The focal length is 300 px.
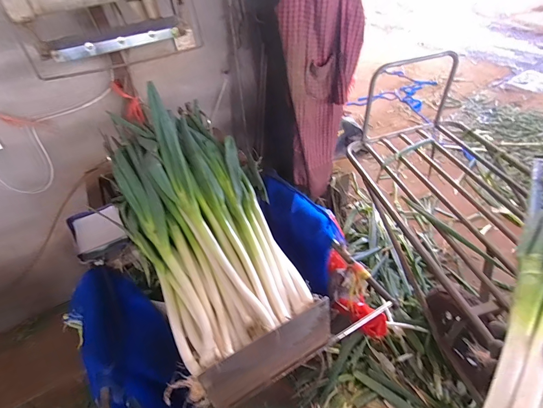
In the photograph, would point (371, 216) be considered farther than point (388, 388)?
Yes

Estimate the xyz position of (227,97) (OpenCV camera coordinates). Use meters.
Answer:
(-0.257, -0.619, 1.744)

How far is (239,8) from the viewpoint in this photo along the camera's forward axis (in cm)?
145.2

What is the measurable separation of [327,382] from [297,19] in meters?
1.555

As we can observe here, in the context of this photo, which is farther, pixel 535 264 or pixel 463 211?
pixel 463 211

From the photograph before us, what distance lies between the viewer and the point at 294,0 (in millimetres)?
1151

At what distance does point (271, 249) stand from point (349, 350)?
0.966 m

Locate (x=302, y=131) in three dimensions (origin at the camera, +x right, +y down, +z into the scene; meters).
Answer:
(0.149, -0.345, 1.428)

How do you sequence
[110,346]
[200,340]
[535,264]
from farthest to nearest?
[110,346]
[200,340]
[535,264]

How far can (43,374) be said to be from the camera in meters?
1.743

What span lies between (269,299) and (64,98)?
133.8cm

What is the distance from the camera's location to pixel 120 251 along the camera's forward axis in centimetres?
105.9

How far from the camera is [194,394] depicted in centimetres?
57.8

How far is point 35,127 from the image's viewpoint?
4.385ft

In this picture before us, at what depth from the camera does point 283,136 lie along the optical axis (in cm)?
203.6

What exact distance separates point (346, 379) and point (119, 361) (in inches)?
39.69

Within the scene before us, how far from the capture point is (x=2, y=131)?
50.64 inches

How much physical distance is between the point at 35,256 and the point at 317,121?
1.677 m

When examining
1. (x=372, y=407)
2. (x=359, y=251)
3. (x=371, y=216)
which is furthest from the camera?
(x=371, y=216)

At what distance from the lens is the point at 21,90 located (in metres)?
1.269

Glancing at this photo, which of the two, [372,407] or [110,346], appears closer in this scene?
[110,346]

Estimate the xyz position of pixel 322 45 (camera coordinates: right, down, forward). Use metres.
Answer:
(0.210, -0.656, 1.248)

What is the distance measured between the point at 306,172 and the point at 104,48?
3.328ft
